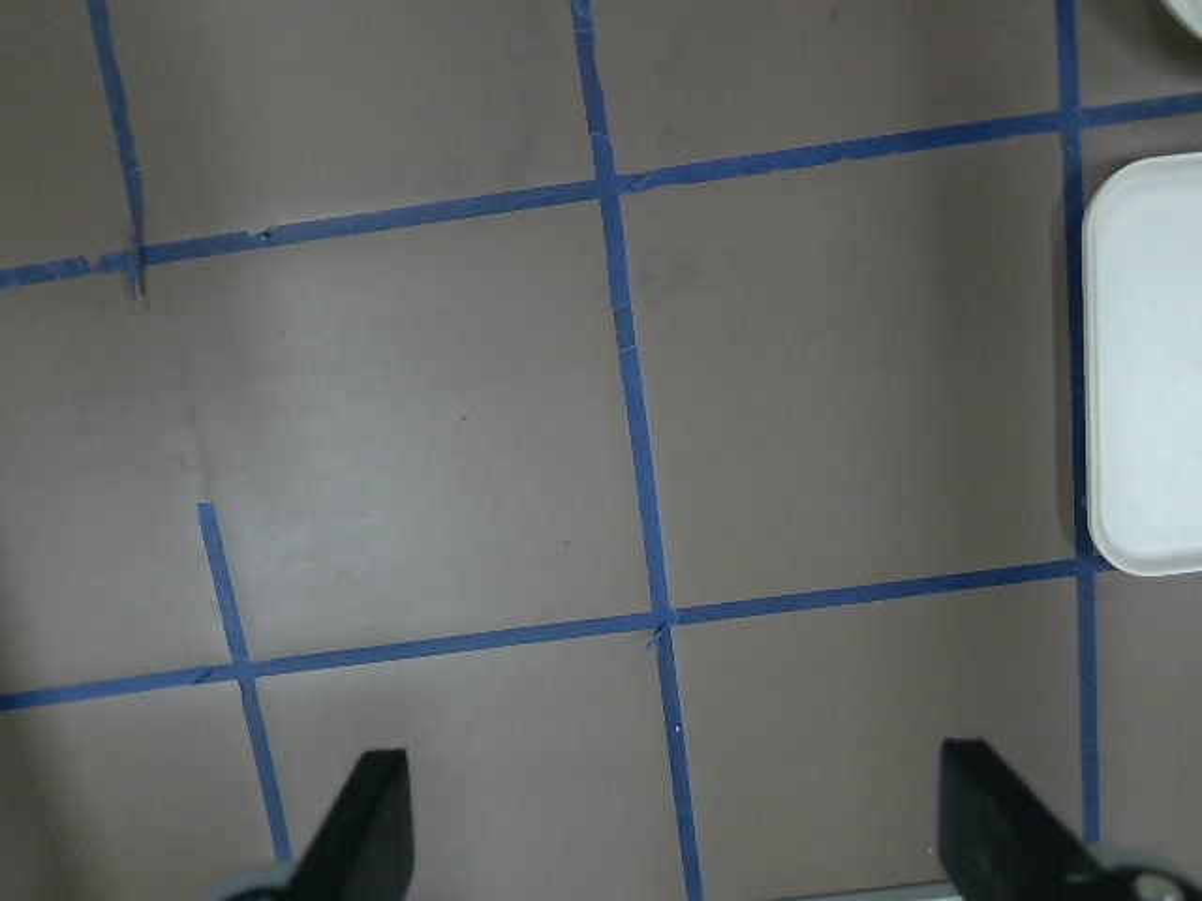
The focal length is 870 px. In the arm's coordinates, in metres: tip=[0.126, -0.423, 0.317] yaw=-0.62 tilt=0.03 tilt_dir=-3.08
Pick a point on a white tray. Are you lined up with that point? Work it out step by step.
White tray: pixel (1146, 214)
Going straight down, the gripper lands at: (641, 478)
Offset right in the picture ≈ 0.264 m
Offset up in the picture ≈ 0.136 m
Picture right, in the arm's axes = (cos(yaw), sin(yaw)) = (cos(-0.62), sin(-0.62)) = (0.814, -0.581)
Picture up, in the arm's axes = (-sin(yaw), cos(yaw)) = (0.581, 0.814)
Move = offset right × picture right + offset up × picture up = 0.264 × (0.814, -0.581) + 0.136 × (0.581, 0.814) = (0.294, -0.043) m
Goal = tip + move = (0.126, -0.423) + (0.294, -0.043) = (0.420, -0.466) m
Length of the move = √(0.294² + (-0.043)²) = 0.297 m
Lined up (within 0.02 m)? 0.297 ≥ 0.02, so no
